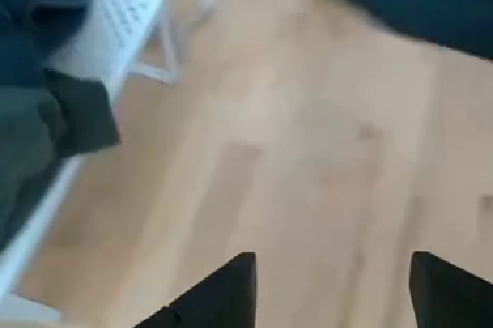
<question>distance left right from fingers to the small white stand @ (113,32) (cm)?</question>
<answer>17.9 left</answer>
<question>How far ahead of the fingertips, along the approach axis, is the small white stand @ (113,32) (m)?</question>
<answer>0.323</answer>
